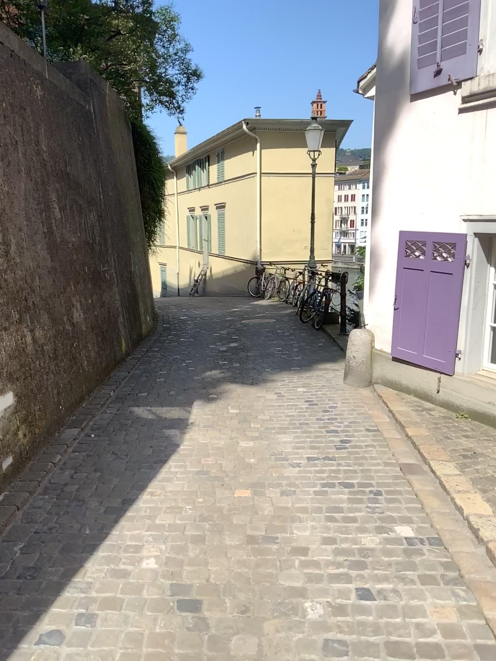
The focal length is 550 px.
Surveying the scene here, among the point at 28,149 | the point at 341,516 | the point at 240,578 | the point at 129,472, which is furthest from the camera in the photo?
the point at 28,149

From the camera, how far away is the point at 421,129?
4.66m

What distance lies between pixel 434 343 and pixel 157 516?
9.18ft

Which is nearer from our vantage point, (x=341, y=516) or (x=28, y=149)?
(x=341, y=516)

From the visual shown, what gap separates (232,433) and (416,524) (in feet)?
5.63

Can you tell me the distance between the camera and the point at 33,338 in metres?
3.81

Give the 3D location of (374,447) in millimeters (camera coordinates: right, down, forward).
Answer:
(882, 831, 3865)

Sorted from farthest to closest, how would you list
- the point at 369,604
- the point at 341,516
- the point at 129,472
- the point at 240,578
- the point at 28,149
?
the point at 28,149 > the point at 129,472 > the point at 341,516 > the point at 240,578 > the point at 369,604

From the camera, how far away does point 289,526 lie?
278 centimetres

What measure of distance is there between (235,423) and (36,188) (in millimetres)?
2438

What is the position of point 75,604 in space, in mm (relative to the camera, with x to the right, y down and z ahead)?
(-682, 1080, 2154)

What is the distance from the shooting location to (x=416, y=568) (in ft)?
7.96

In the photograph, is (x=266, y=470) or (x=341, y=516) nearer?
(x=341, y=516)

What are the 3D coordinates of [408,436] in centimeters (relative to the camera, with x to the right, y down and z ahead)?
(116, 79, 402)

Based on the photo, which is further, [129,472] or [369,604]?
[129,472]

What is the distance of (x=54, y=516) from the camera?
2906 mm

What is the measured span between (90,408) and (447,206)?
340 cm

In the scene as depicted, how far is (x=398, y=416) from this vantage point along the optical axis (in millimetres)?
4480

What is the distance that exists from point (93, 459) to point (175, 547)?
132 cm

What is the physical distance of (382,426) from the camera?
428cm

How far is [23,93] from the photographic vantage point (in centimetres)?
438

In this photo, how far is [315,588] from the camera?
2273mm

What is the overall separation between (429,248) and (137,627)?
3.66 metres
